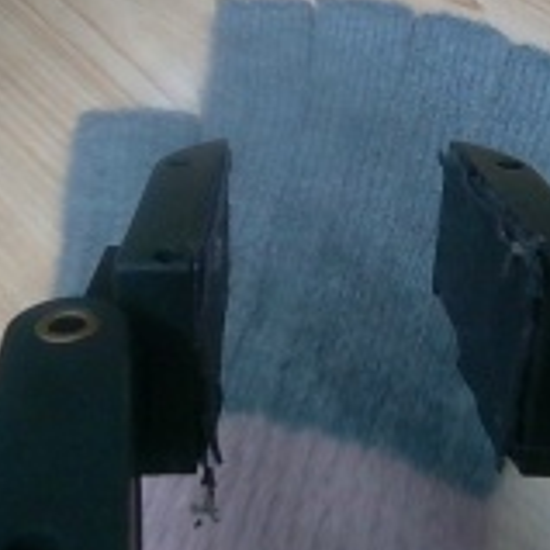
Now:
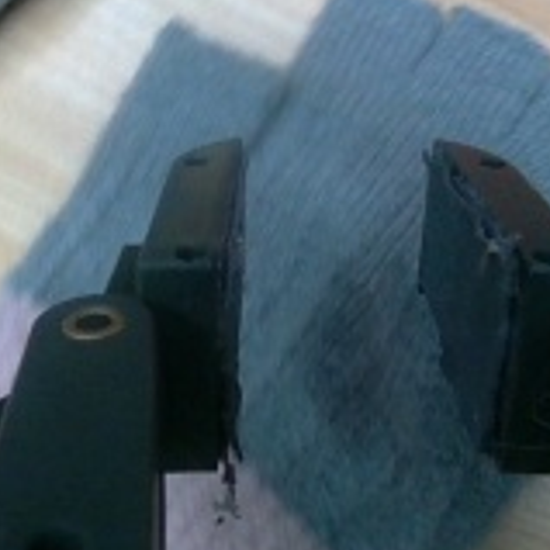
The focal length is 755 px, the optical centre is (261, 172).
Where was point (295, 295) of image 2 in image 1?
moved
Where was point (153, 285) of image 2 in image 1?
on the gripper
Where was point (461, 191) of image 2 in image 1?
on the gripper
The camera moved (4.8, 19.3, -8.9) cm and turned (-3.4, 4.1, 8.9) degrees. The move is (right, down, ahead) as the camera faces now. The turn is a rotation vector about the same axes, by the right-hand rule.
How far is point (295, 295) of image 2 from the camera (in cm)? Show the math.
Match in image 1: it moved, so can't triangulate
Depth ≈ 12.1 cm
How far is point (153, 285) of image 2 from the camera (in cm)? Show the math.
Match in image 1: it moves with the camera, so can't triangulate
Depth ≈ 7.3 cm
